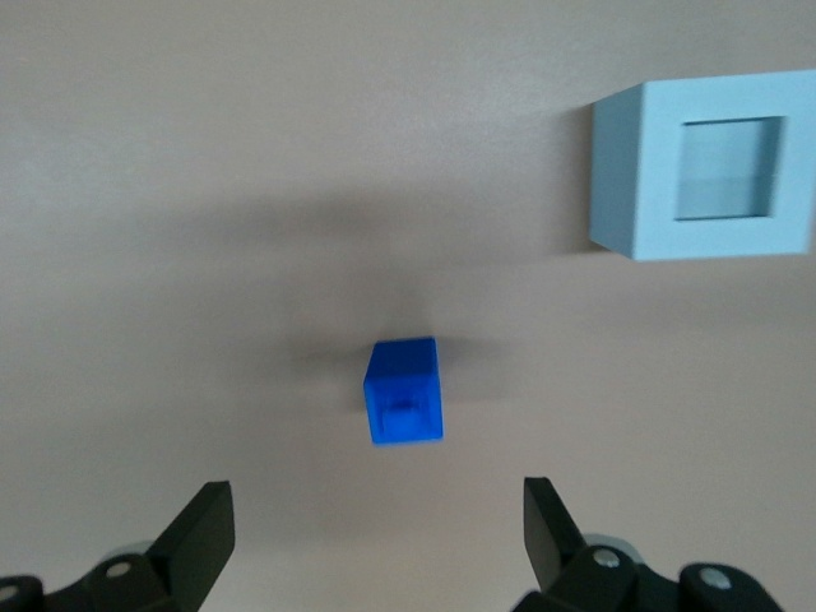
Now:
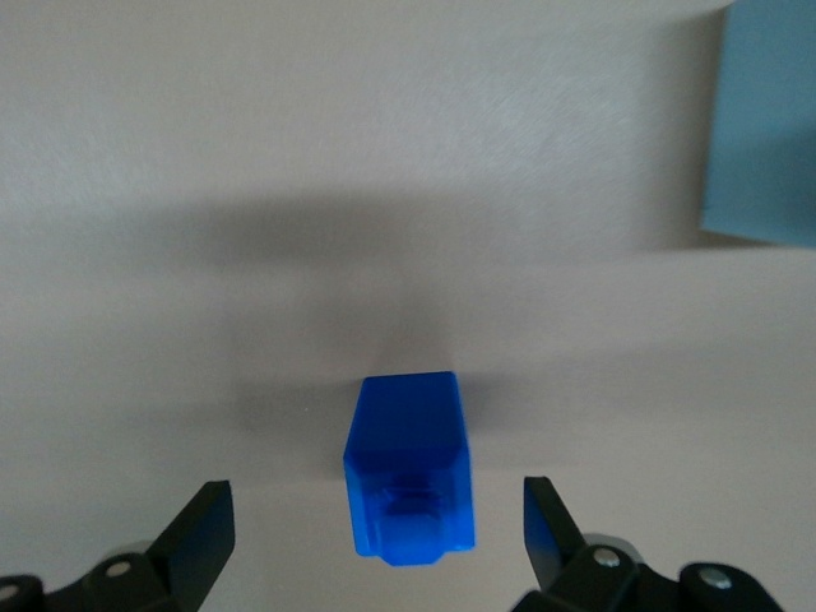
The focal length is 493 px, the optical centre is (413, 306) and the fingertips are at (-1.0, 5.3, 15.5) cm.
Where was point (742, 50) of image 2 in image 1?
[606, 133]
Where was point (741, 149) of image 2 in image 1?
[610, 194]
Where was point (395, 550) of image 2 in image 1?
[394, 431]
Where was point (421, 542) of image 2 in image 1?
[409, 426]
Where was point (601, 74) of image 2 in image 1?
[517, 144]
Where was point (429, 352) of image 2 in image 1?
[416, 322]
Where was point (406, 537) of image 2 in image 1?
[399, 423]
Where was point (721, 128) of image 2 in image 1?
[597, 180]
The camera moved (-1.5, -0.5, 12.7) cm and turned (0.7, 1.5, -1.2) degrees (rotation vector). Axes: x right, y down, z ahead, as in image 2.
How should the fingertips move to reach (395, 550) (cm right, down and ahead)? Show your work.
Match in image 1: (394, 431)
Lens distortion: small
Corrected for the turn = (394, 431) rotated by (-0.7, -1.5, 1.2) degrees = (378, 437)
Parallax in y = 437 - 550 = -113 px
Pixels from centre = 437 - 306 = 131 px
Depth = (focal length * move down - pixels from centre * move ahead) / parallax = (493 * (-0.5) - 131 * 12.7) / (-113) = (-246.5 - 1663.7) / (-113) = -1910.2 / (-113) = 16.9 cm
Right of the camera = (x - centre x) * depth / focal length = (395 - 413) * 16.9 / 493 = -0.6 cm
Down from the camera = (y - centre y) * depth / focal length = (550 - 306) * 16.9 / 493 = 8.4 cm
Offset = (right, down, depth) - fingertips = (-0.6, 8.4, 16.9) - (-1.0, 5.3, 15.5) = (0.4, 3.1, 1.4) cm
Between the fingers? no
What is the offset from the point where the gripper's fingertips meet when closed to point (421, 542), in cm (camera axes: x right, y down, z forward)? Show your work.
Match in image 1: (409, 426)
Lens distortion: small
Corrected for the turn = (409, 426) rotated by (-0.7, -1.5, 1.2) degrees = (393, 432)
Parallax in y = 432 - 542 = -110 px
Pixels from centre = 432 - 306 = 126 px
Depth = (focal length * move down - pixels from centre * move ahead) / parallax = (493 * (-0.5) - 126 * 12.7) / (-110) = (-246.5 - 1600.2) / (-110) = -1846.7 / (-110) = 16.8 cm
Right of the camera = (x - centre x) * depth / focal length = (421 - 413) * 16.8 / 493 = 0.3 cm
Down from the camera = (y - centre y) * depth / focal length = (542 - 306) * 16.8 / 493 = 8.0 cm
Offset = (right, down, depth) - fingertips = (0.3, 8.0, 16.8) - (-1.0, 5.3, 15.5) = (1.3, 2.7, 1.3) cm
Between the fingers? no
